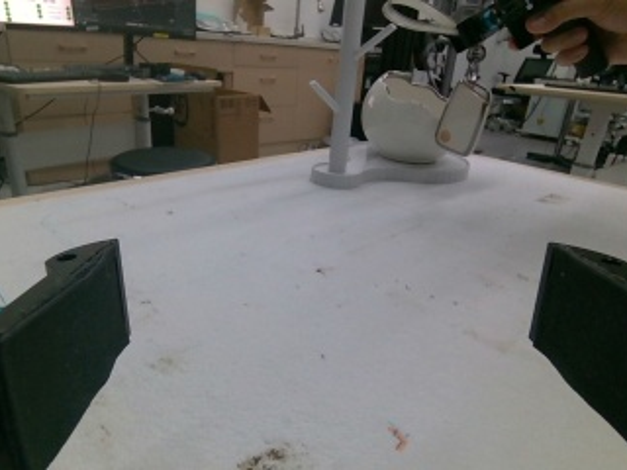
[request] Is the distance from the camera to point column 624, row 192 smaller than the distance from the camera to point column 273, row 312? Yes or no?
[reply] no
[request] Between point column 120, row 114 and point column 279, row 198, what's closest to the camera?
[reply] Point column 279, row 198 sits closer.
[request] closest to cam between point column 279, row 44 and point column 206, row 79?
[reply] Point column 206, row 79, by the look of it.
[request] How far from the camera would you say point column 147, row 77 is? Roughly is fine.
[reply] Depth: 1.6 metres.
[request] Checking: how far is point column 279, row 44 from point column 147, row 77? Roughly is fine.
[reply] Around 1.5 metres.
